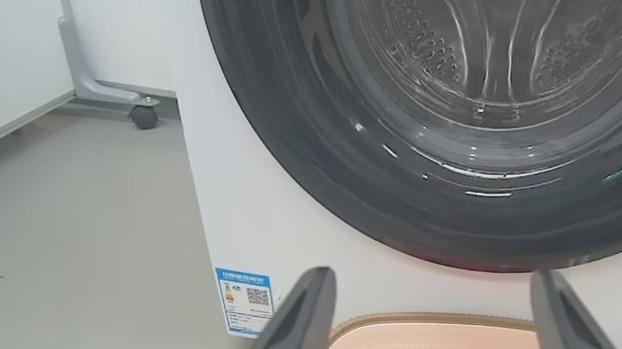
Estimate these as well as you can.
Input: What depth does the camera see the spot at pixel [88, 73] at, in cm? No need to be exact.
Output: Approximately 130 cm
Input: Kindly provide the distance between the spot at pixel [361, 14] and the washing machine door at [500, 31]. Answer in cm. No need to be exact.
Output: Approximately 12 cm
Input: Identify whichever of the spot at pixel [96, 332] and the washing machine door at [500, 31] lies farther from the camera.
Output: The spot at pixel [96, 332]
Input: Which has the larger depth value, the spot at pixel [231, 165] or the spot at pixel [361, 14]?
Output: The spot at pixel [231, 165]
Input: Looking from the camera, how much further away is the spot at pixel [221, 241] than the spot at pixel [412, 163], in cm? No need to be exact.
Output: Approximately 13 cm
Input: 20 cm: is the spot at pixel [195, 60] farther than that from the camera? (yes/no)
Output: Yes
